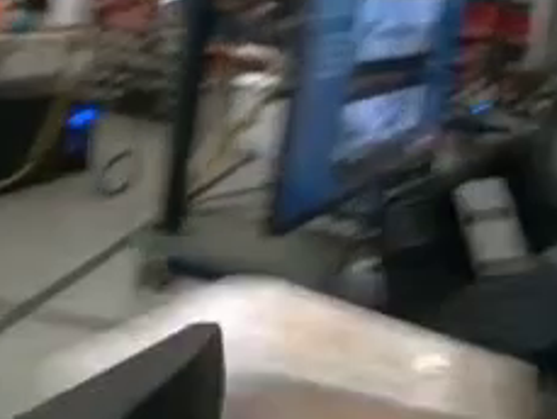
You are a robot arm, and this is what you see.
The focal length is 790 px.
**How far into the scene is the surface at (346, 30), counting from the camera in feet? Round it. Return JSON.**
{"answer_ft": 3}

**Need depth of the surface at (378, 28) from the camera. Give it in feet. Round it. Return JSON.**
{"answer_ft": 4}

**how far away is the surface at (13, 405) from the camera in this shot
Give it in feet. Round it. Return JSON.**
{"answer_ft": 9}

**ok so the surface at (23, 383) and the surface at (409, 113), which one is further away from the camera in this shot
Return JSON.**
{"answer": "surface at (23, 383)"}

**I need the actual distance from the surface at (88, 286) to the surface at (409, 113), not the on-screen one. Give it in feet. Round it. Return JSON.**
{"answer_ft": 9}

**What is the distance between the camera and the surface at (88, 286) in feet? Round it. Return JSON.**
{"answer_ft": 13}

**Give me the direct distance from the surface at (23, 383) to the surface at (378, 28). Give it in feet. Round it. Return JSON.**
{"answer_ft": 7}

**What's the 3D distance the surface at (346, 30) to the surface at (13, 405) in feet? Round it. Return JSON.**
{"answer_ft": 7}

